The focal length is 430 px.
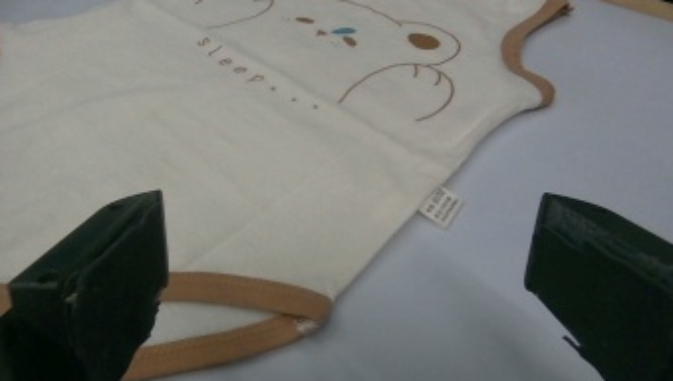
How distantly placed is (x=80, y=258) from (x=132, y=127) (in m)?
0.17

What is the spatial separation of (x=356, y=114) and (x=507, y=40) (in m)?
0.13

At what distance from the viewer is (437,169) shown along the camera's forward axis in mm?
201

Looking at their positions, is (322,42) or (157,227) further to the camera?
(322,42)

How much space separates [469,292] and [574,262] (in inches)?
3.14

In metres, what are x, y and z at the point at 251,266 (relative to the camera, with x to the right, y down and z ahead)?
(-0.032, 0.028, 0.158)

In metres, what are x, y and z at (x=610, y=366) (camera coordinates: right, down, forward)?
(0.045, 0.029, 0.074)

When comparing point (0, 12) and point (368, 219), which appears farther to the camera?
point (0, 12)

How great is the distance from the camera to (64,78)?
9.31 inches

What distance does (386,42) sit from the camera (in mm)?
284

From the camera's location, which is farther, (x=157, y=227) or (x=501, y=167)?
(x=501, y=167)

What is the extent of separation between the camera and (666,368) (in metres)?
0.06

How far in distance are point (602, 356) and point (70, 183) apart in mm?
195

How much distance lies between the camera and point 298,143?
20.8 cm

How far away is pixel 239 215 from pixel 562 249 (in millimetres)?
122

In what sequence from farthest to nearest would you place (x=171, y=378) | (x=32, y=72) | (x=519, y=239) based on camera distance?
(x=32, y=72), (x=519, y=239), (x=171, y=378)

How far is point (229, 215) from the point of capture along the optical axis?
175 mm

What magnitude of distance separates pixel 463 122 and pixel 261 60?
12.4 centimetres

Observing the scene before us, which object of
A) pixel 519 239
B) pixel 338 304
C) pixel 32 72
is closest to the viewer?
pixel 338 304

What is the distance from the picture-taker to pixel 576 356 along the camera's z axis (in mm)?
145

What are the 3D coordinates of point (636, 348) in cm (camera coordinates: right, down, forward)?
(4.6, 2.4, 6.9)

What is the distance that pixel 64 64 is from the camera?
246 mm

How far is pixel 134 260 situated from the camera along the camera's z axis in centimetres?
7.4
